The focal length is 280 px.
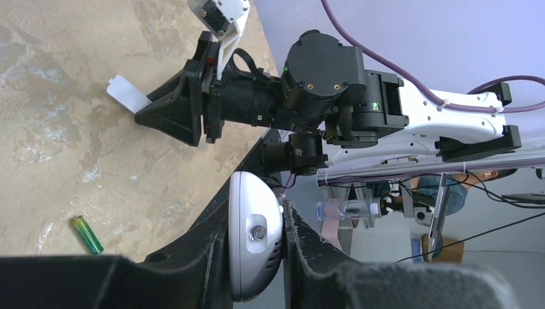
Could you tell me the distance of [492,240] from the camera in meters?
2.728

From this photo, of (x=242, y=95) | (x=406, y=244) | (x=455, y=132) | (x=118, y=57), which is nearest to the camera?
(x=242, y=95)

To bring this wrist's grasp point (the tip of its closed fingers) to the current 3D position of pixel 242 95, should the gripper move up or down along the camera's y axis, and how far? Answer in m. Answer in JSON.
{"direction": "up", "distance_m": 0.086}

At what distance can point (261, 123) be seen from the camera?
0.302 meters

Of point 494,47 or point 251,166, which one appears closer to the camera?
point 251,166

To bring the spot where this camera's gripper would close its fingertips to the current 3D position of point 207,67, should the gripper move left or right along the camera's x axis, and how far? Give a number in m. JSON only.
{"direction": "left", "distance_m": 0.056}

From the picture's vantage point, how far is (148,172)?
349 mm

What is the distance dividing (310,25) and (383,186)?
3.524 feet

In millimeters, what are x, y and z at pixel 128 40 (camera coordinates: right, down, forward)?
(-187, -147, 346)

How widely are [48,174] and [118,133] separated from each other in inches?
3.31

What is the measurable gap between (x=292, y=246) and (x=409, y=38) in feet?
2.423

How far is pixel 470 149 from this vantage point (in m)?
0.410

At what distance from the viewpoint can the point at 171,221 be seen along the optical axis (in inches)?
14.54

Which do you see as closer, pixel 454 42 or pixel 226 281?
pixel 226 281

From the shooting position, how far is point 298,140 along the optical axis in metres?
0.538

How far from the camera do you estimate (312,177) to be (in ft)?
2.895

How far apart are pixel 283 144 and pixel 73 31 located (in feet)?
1.274

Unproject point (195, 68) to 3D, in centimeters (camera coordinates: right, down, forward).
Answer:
(-7.2, -7.9, 24.5)

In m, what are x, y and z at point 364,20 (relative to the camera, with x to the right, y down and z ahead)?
(0.217, -0.337, 0.677)

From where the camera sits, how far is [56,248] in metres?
0.251

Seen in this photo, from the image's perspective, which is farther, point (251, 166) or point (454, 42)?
point (454, 42)

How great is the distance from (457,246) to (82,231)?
333.5 centimetres

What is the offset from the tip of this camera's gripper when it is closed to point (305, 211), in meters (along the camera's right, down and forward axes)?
(0.091, 0.132, 0.644)

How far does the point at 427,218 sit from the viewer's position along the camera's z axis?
82.1cm

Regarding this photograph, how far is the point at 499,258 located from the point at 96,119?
351.2 centimetres

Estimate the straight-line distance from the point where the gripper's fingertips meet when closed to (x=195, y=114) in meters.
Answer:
0.164

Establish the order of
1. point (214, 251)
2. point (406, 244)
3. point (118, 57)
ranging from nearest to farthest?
point (214, 251), point (118, 57), point (406, 244)
